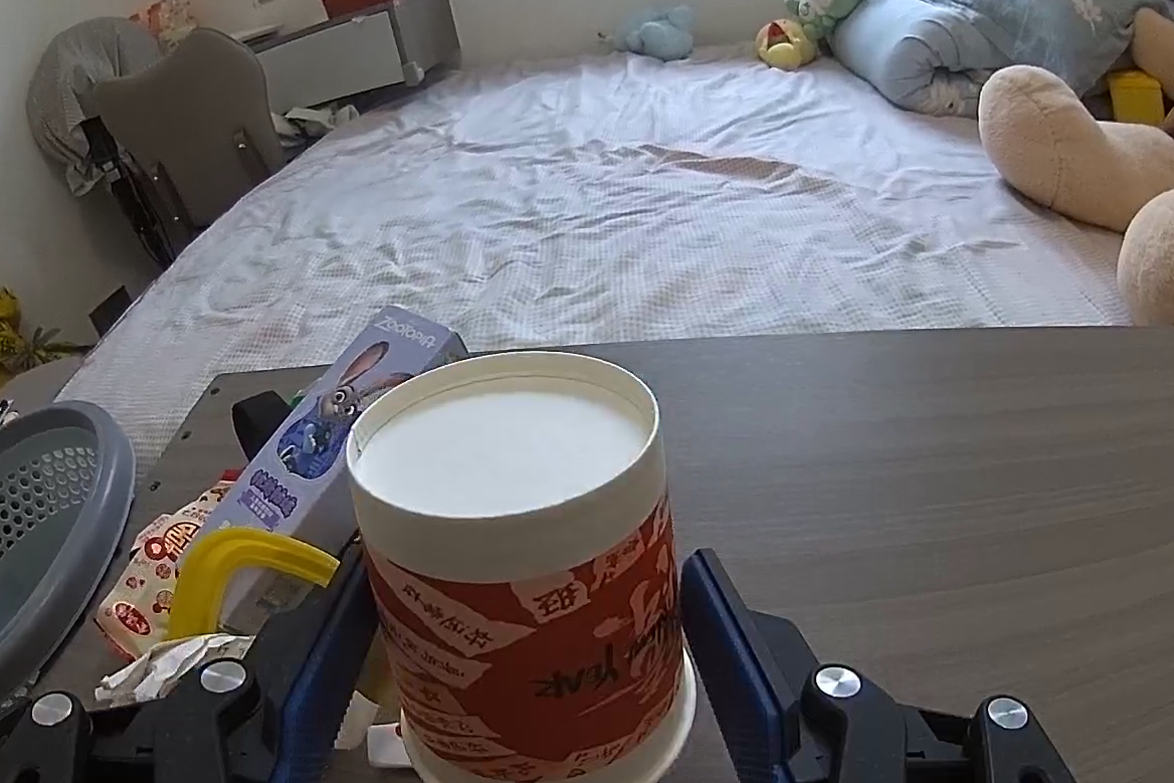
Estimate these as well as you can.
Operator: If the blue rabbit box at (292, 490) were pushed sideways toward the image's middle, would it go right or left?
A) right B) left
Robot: A
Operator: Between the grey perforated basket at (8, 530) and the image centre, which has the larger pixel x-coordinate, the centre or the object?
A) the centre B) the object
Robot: A
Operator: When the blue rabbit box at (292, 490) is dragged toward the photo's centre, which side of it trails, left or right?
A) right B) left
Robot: B
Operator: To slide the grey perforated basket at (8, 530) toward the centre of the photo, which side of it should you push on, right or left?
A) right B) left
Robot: B
